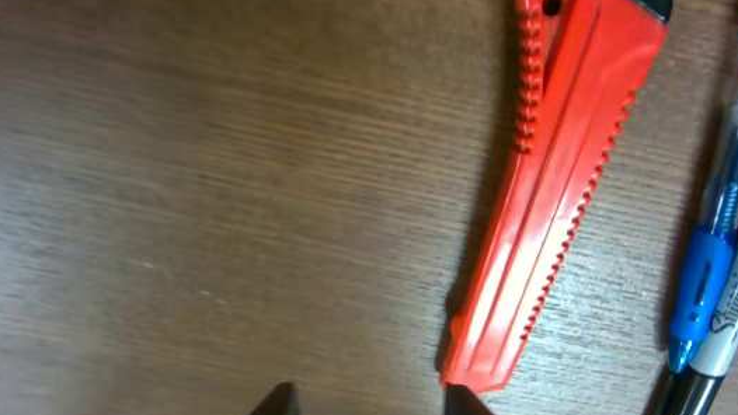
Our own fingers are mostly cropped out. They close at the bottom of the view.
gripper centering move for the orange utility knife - right by 2.0 inches, then up by 2.8 inches
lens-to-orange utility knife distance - 4.2 inches
